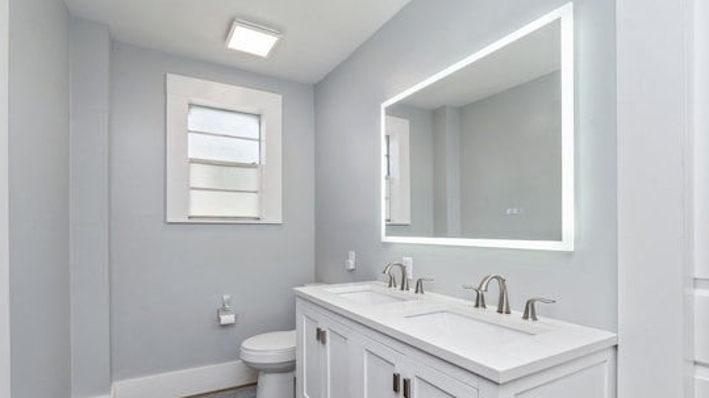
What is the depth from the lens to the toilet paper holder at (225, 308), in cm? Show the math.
Edges: (224, 294), (227, 326)
True size across the line of sight ≈ 25.3 cm
Size in pixels = √((227 - 224)² + (326 - 294)²) = 32 px
Focal length ≈ 330 px
Depth = focal length · true size / size in pixels = 330 · 25.3 / 32 = 260.9 cm
